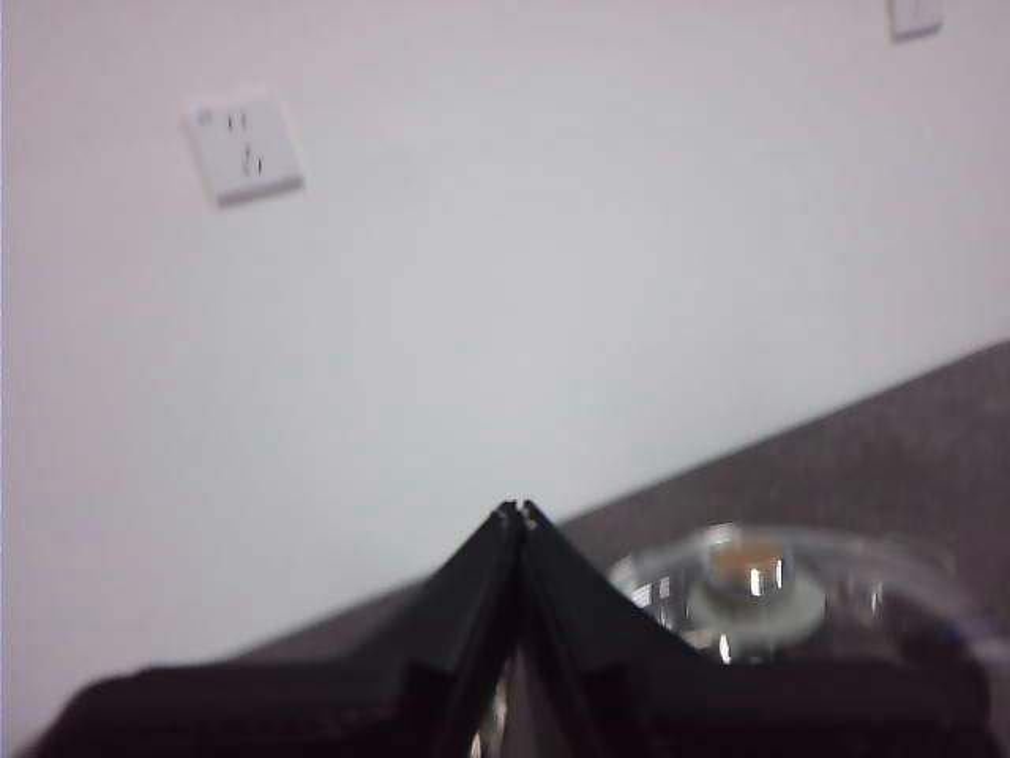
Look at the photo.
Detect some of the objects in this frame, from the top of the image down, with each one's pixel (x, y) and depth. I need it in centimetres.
white wall socket: [245, 150]; 67.7 cm
glass pot lid: [733, 592]; 37.3 cm

